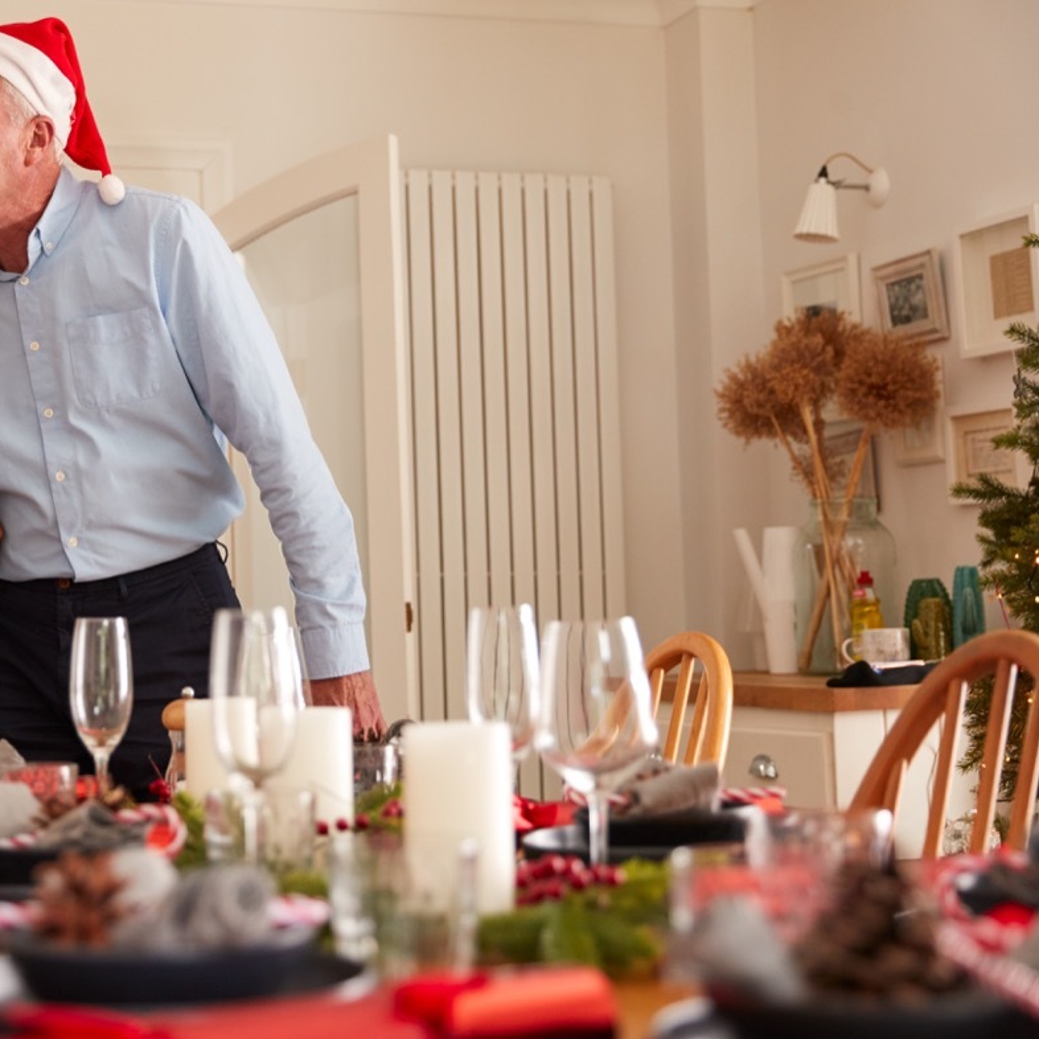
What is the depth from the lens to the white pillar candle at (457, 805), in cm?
115.1
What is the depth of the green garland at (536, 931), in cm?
97.9
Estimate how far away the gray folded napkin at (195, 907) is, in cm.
83.4
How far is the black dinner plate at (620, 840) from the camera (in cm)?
131.8
